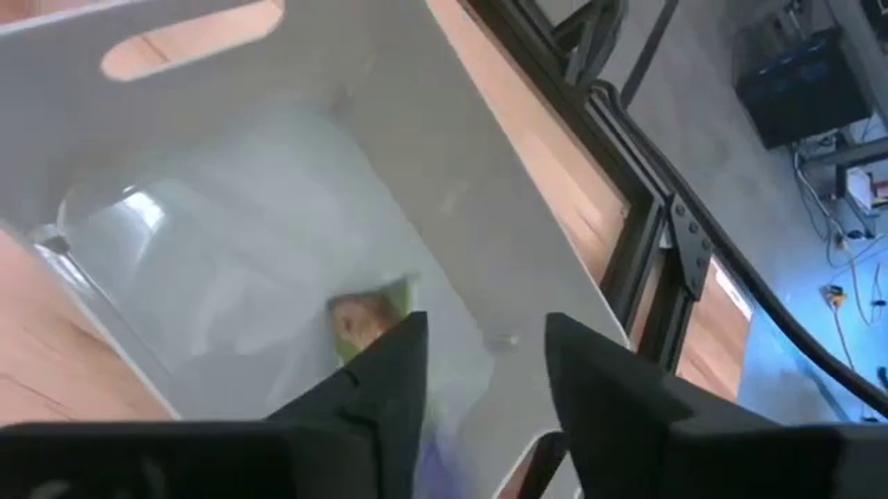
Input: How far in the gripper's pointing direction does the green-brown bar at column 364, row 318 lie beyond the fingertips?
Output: 8.8 centimetres
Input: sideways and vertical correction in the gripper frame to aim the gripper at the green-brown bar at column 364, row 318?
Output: 4.8 centimetres left, 4.5 centimetres down
